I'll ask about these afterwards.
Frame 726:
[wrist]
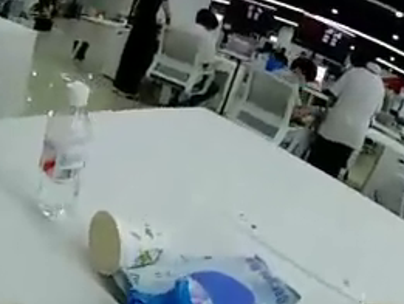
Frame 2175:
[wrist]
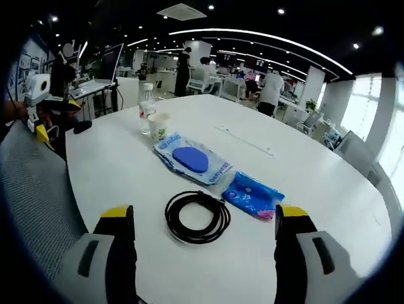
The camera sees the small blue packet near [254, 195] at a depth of 28.2 centimetres.
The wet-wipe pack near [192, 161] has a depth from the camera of 35.3 centimetres.
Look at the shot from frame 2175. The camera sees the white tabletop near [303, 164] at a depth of 46.0 centimetres.
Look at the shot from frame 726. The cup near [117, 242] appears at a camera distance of 32.7 centimetres.
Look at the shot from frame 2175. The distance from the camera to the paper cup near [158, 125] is 37.6 centimetres.
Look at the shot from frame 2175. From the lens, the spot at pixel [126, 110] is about 61.8 centimetres away.
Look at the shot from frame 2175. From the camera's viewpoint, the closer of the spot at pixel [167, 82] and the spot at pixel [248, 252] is the spot at pixel [248, 252].
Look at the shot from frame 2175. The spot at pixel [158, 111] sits 65.4 centimetres from the camera.
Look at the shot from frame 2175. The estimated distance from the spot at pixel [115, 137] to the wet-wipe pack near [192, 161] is 30.3 centimetres.
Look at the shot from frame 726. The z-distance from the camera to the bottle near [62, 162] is 37.0 centimetres.
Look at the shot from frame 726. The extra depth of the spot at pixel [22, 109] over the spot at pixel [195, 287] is 170.6 centimetres.
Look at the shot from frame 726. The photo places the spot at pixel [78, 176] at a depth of 39.7 centimetres.
